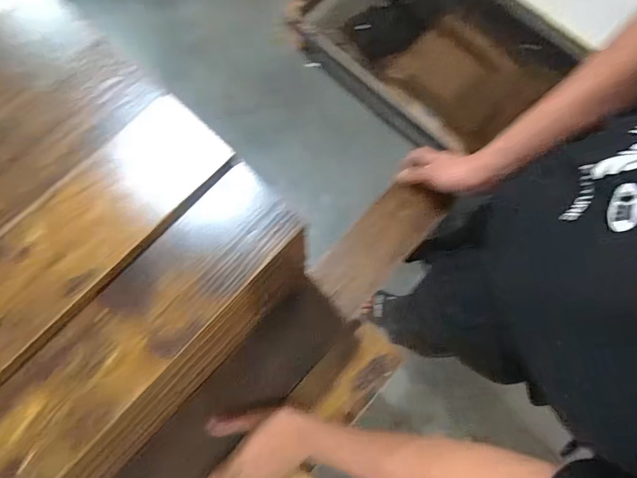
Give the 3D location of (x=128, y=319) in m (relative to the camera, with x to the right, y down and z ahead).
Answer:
(-0.178, 0.075, 0.374)

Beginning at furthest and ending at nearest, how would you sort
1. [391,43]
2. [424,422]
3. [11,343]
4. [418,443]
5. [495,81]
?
[391,43], [495,81], [424,422], [418,443], [11,343]

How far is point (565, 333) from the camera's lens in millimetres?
451

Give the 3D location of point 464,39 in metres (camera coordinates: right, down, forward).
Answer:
(0.602, -0.820, 1.640)

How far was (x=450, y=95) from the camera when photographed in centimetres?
169.4

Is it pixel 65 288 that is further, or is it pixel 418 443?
pixel 418 443

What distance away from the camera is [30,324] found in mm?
360

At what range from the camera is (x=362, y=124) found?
1607 mm

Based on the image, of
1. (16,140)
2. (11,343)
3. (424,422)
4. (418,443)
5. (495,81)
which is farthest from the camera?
(495,81)

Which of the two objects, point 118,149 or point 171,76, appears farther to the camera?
point 171,76

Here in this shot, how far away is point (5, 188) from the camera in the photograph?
387 mm

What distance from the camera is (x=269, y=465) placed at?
20.53 inches

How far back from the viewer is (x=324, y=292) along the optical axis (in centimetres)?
62.7

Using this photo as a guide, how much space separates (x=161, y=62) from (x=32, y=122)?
140.2 centimetres

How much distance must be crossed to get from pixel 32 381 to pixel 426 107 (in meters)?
1.547

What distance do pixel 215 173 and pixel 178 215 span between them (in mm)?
55

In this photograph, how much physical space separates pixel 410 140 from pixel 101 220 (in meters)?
1.386

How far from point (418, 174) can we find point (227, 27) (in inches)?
57.12

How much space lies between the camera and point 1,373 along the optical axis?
352mm

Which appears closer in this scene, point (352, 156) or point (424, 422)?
point (424, 422)

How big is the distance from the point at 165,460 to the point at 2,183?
0.482m

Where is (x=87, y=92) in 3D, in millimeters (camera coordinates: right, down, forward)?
(-236, -150, 406)

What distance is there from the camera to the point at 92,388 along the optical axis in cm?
36.0
